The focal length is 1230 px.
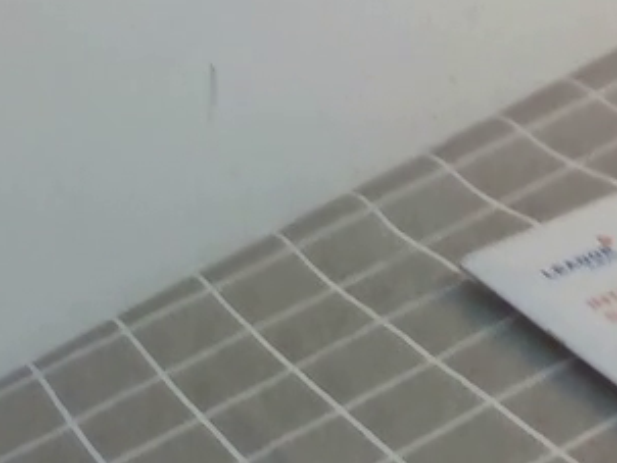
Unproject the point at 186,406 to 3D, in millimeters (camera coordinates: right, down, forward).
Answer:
(-55, 80, 553)

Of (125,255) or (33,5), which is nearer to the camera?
(33,5)

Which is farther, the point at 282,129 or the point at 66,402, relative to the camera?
the point at 282,129

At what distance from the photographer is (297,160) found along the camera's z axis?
0.660 m

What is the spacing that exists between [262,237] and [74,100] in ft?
0.464

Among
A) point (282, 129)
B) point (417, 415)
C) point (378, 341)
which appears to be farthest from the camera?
point (282, 129)

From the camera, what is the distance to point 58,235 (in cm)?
59.2

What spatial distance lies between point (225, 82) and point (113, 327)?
0.135 m

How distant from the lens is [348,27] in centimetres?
64.6

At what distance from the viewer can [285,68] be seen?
63.3 cm

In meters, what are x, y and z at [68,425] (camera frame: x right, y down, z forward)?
(-0.110, 0.089, 0.557)

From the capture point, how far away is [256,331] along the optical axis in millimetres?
592

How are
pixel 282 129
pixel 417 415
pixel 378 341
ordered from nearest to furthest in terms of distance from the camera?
pixel 417 415 < pixel 378 341 < pixel 282 129

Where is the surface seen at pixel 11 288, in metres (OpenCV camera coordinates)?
(-0.144, 0.027, 0.588)

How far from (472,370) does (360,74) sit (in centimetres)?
19.4

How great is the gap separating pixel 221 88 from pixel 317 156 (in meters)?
0.076

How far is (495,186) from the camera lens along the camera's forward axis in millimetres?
662

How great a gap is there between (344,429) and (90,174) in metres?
0.178

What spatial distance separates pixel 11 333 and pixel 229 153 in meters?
0.144

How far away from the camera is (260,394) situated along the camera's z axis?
550 millimetres

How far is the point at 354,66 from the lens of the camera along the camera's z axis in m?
0.658

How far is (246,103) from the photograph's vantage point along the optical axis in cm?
62.7
